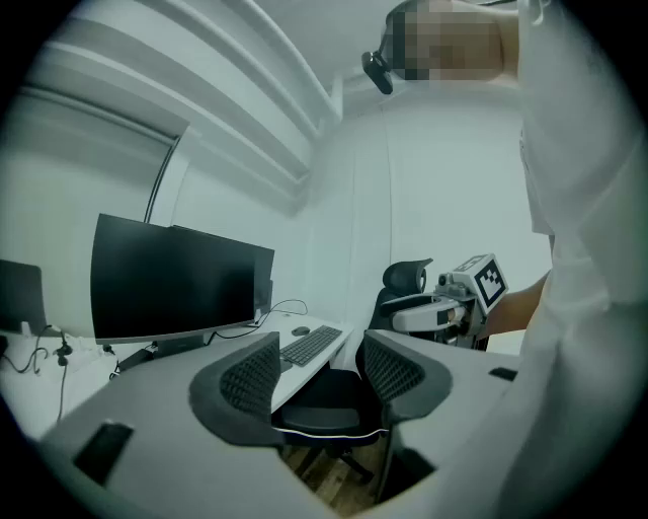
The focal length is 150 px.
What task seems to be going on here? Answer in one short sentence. Someone seems to be using hand-held grippers at an office desk.
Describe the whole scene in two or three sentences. This is a fisheye view of a white-walled office with desks, dark monitors, a keyboard, a mouse and a black office chair. A person in a white top stands at the right, with a device carrying a black-and-white square marker near their hand. The dark jaws of a gripper reach in from the bottom of the view.
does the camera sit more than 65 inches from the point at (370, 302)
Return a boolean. False
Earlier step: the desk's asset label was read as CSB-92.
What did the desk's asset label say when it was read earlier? CSB-92
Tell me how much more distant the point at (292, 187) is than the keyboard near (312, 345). Close to 28.1 inches.
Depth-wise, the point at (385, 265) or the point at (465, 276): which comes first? The point at (465, 276), by the look of it.
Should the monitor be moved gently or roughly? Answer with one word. Gently
